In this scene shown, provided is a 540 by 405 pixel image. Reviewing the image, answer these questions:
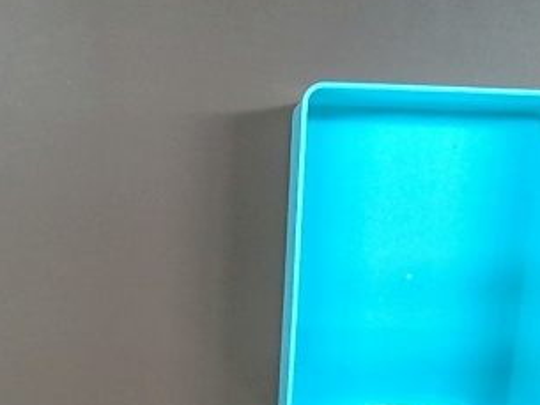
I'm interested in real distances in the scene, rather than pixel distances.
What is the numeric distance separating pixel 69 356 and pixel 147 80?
0.249 m

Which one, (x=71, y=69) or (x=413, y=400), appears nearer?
(x=71, y=69)

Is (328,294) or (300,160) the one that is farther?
(328,294)

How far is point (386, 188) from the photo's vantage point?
24.09 inches

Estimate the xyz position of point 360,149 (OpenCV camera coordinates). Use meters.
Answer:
(0.077, -0.044, 0.606)

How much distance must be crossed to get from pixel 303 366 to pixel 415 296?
4.72 inches

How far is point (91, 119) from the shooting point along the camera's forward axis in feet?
1.889

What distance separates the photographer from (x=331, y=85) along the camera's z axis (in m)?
0.493

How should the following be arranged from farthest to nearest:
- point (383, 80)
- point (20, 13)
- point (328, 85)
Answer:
1. point (383, 80)
2. point (20, 13)
3. point (328, 85)

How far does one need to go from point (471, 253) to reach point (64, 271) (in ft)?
1.188

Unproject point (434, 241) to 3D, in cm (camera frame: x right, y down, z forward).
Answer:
(14.6, 3.6, 62.2)

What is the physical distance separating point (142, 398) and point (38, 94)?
0.279 m

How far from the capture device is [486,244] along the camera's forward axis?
628mm

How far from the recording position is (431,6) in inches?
23.71

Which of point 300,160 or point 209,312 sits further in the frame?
point 209,312

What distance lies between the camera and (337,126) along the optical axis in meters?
0.601

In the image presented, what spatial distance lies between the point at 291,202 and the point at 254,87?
101 mm

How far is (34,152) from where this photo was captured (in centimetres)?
57.2

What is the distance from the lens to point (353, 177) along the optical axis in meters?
0.607

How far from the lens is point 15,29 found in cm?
56.2

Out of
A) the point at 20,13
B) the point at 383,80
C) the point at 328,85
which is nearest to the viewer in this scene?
the point at 328,85

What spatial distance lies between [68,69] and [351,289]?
30.6cm

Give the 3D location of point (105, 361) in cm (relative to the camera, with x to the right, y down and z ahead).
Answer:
(-14.8, 14.3, 59.5)
